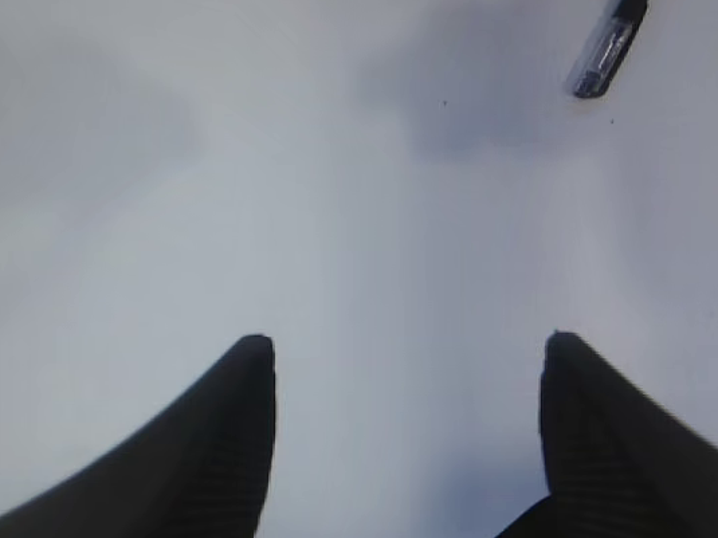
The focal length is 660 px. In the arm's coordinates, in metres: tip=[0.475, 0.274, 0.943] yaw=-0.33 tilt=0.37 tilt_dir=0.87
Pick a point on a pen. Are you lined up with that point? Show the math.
Pen: at (608, 54)
Where the gripper would land: (348, 271)
Error right in the image ~ 0.112 m
Error up in the image ~ 0.095 m
Image right, in the arm's axes = (cos(yaw), sin(yaw)) = (cos(-0.33), sin(-0.33)) = (0.946, -0.324)
Image up, in the arm's axes = (-sin(yaw), cos(yaw)) = (0.324, 0.946)
Move = error right * image right + error up * image up = 0.112 * (0.946, -0.324) + 0.095 * (0.324, 0.946) = (0.137, 0.054) m
New position = tip + move = (0.475, 0.274) + (0.137, 0.054) = (0.612, 0.328) m
Distance to move = sqrt(0.137**2 + 0.054**2) = 0.147 m
Lined up (within 0.02 m)? 0.147 >= 0.02, so no
